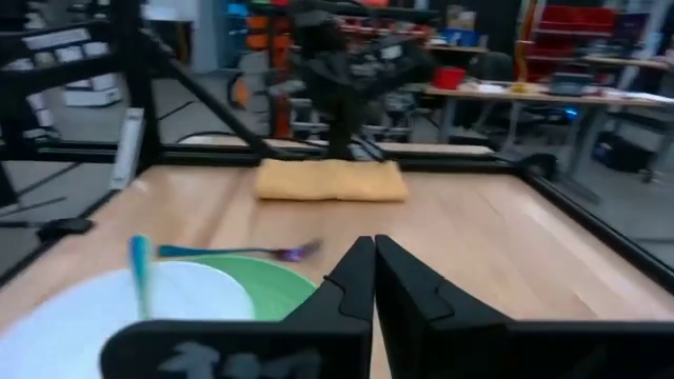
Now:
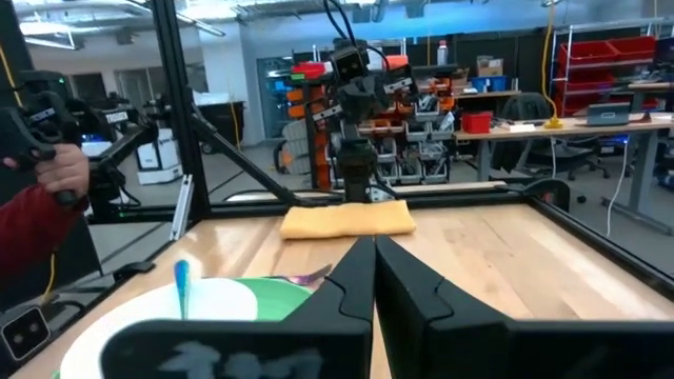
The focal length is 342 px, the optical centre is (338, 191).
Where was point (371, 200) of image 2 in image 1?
[354, 158]
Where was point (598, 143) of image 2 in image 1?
[550, 111]
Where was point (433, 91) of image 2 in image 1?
[409, 37]
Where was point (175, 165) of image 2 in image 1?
[111, 88]
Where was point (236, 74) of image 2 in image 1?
out of view
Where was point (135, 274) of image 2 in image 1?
[67, 234]
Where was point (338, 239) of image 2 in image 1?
[322, 202]
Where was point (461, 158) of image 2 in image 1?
[419, 111]
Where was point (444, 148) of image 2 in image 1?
[412, 101]
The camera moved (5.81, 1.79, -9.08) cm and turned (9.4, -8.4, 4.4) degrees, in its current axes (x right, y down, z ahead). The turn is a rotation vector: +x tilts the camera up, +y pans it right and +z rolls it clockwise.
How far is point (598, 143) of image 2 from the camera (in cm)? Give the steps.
In image 1: (550, 111)
Lens distortion: small
Corrected for the turn = (550, 111) rotated by (-9.4, 8.4, -4.4) degrees = (613, 144)
Disparity in x = 613 - 598 = 15 px
Pixels from centre = 613 - 338 = 275 px
Depth = (focal length * move right - pixels from centre * move ahead) / disparity = (342 * 5.81 - 275 * (-9.08)) / 15 = (1987.02 - (-2497)) / 15 = 4484.02 / 15 = 298.9 cm
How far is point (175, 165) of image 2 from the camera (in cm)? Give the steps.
In image 1: (111, 88)
Lens distortion: small
Corrected for the turn = (111, 88) rotated by (-9.4, 8.4, -4.4) degrees = (178, 166)
Disparity in x = 178 - 175 = 3 px, too small to triangulate
Depth: about 447.0 cm
